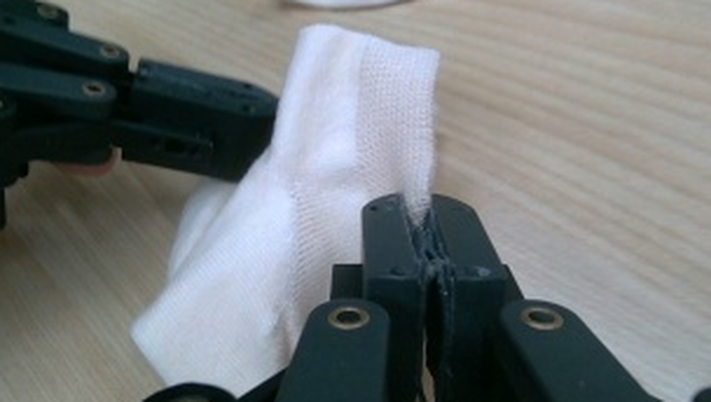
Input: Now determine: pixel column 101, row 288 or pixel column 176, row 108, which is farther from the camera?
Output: pixel column 101, row 288
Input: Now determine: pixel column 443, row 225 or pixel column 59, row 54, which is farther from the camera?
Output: pixel column 59, row 54
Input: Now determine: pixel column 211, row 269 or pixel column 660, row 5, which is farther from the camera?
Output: pixel column 660, row 5
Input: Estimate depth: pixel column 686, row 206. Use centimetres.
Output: 11.7
